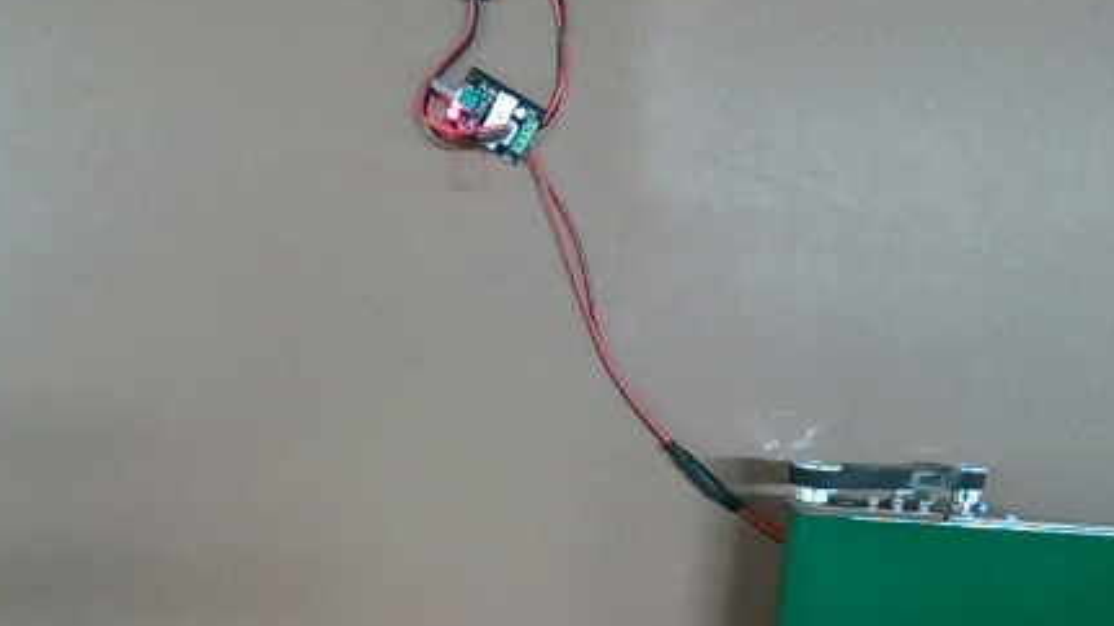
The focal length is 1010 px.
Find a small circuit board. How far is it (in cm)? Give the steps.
Pixel: (484, 104)
Edges: (456, 93), (532, 139)
Size in the image = sqrt((532 - 456)^2 + (139 - 93)^2) = 89 px
Actual size ≈ 4.9 cm
Distance = focal length * actual size / size in the image = 1010 * 4.9 / 89 = 55.6 cm
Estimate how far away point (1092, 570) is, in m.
0.54
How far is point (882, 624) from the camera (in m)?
0.55
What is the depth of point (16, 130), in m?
0.57
